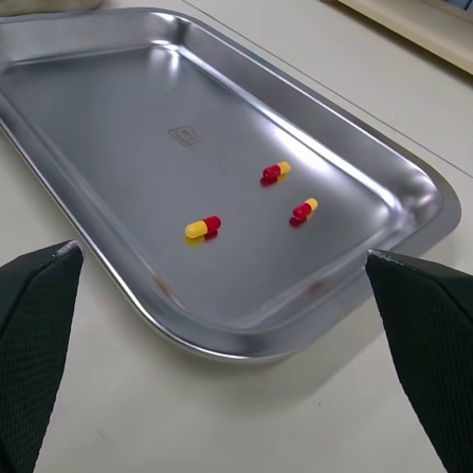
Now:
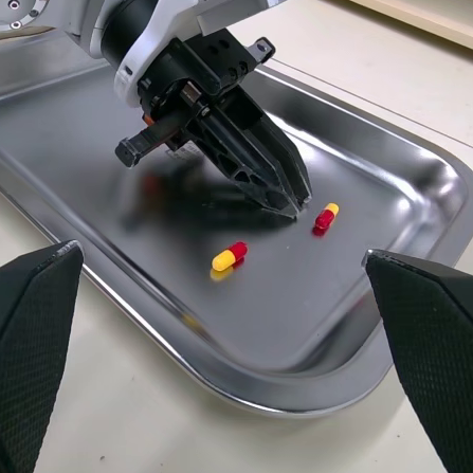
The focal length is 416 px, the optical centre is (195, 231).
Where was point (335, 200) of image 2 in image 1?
[316, 196]
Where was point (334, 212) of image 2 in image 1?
[313, 206]
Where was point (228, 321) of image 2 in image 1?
[189, 281]
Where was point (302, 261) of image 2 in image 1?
[272, 244]
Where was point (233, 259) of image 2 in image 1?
[205, 230]
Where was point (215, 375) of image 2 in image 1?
[159, 312]
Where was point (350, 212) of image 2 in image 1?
[328, 209]
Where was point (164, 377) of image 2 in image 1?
[120, 316]
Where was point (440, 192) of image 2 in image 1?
[419, 204]
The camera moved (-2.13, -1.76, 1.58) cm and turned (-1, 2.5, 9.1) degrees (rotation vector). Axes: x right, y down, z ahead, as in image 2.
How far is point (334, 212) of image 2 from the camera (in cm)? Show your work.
Same point in image 1: (313, 206)
Lens distortion: small
With the camera's turn undone = (313, 206) rotated by (1, -2.5, -9.1) degrees = (288, 182)
Shift in x = 288 - 334 = -46 px
Pixels from centre = 288 - 195 = 93 px
Depth = (focal length · move right - pixels from centre · move ahead) / shift = (416 · (-2.13) - 93 · 1.58) / (-46) = (-886.08 - 146.94) / (-46) = -1033.02 / (-46) = 22.5 cm
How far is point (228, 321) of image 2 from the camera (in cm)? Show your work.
Same point in image 1: (189, 281)
Lens distortion: small
With the camera's turn undone = (189, 281) rotated by (1, -2.5, -9.1) degrees = (178, 275)
Shift in x = 178 - 228 = -50 px
Pixels from centre = 178 - 195 = -17 px
Depth = (focal length · move right - pixels from centre · move ahead) / shift = (416 · (-2.13) - (-17) · 1.58) / (-50) = (-886.08 - (-26.86)) / (-50) = -859.22 / (-50) = 17.2 cm
